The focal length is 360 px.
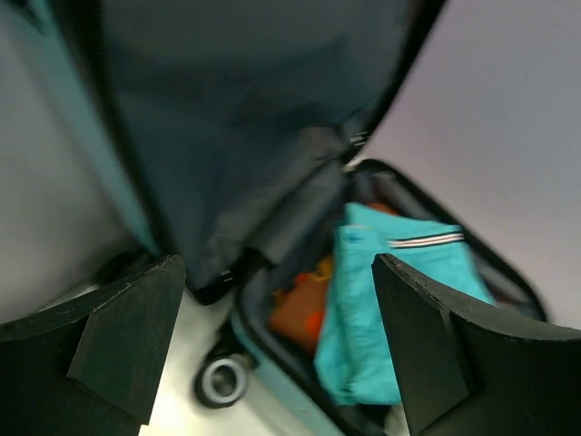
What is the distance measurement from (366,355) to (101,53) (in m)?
0.36

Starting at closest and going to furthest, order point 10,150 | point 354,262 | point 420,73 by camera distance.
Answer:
point 10,150 < point 354,262 < point 420,73

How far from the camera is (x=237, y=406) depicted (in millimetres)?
428

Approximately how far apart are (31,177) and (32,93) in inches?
3.25

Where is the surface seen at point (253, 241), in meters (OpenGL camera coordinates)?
(-0.047, -0.022, -0.429)

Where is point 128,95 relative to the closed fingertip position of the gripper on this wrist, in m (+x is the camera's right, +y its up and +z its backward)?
(-0.089, 0.089, -0.053)

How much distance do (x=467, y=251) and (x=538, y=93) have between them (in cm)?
27.4

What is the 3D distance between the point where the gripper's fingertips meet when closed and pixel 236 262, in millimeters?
283

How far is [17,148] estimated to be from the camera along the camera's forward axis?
10.63 inches

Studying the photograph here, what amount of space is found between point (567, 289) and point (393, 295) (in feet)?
2.54

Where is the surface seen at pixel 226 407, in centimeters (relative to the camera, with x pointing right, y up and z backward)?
(-7.6, -20.9, -40.1)

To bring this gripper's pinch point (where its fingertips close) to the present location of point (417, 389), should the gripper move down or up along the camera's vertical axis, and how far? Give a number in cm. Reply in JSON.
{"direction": "down", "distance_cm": 3.2}

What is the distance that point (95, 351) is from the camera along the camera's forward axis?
0.277 feet

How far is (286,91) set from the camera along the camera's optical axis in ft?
1.05

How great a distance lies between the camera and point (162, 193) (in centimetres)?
28.6

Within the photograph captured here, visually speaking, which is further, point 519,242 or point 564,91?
point 519,242

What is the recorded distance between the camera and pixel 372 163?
0.62 m

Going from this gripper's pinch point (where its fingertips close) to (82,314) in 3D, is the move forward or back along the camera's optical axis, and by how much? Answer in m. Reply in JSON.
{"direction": "back", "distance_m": 0.066}

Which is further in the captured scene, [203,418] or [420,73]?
[420,73]

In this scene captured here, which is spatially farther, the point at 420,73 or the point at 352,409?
the point at 420,73

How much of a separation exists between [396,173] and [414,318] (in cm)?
55.4

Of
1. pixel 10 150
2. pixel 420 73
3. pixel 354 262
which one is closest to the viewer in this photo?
pixel 10 150

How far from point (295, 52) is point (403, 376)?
0.835 feet

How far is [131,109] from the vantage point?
210 mm

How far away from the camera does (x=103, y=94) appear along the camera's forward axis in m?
0.19

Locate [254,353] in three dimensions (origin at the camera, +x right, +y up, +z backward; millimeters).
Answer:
(-43, -147, -400)

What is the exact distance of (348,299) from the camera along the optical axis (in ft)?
1.45
